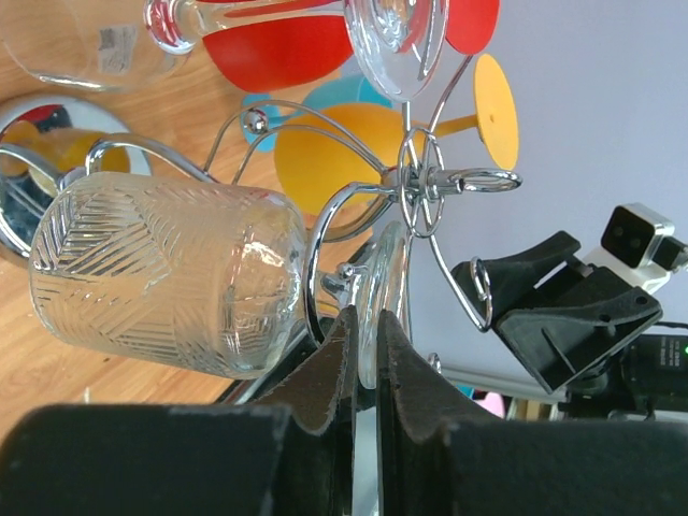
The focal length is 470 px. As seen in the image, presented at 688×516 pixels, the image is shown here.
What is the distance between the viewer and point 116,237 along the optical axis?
0.145m

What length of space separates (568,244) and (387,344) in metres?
0.316

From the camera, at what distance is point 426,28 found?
0.169 metres

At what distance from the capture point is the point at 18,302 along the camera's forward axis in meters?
0.377

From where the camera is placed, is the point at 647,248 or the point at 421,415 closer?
the point at 421,415

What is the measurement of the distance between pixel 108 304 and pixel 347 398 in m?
0.098

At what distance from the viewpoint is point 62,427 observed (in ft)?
0.112

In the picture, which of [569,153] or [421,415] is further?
[569,153]

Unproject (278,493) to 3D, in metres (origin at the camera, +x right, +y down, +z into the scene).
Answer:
(-0.004, 0.016, 0.031)

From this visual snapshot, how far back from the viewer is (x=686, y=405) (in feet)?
1.173

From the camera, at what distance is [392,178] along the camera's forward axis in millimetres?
242

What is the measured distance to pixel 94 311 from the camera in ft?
0.483

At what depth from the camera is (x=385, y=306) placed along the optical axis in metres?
0.154

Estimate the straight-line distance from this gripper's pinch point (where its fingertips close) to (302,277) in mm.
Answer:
26

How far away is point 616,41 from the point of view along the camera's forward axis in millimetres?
569

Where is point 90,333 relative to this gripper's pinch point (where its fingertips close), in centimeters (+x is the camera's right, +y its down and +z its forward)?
(-8.8, 0.5, 0.3)

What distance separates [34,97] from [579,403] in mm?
529

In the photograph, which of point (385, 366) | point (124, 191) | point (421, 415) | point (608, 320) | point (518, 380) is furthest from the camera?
point (518, 380)

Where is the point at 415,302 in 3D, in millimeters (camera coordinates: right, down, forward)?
(147, 91, 941)

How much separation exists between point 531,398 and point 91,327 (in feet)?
2.953

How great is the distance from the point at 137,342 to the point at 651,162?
0.691 m

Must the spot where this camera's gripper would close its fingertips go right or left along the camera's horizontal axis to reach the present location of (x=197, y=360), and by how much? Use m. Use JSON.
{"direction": "left", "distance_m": 0.053}

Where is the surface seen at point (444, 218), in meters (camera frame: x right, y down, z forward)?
(0.179, -0.069, 0.815)

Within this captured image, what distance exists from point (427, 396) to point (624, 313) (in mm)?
291

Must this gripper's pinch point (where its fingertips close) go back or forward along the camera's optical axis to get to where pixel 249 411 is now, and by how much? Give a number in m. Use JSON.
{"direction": "back", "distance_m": 0.115}

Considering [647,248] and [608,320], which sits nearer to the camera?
[608,320]

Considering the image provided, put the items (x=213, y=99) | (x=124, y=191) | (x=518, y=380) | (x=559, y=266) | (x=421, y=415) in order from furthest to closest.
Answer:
(x=518, y=380) > (x=213, y=99) > (x=559, y=266) > (x=124, y=191) > (x=421, y=415)
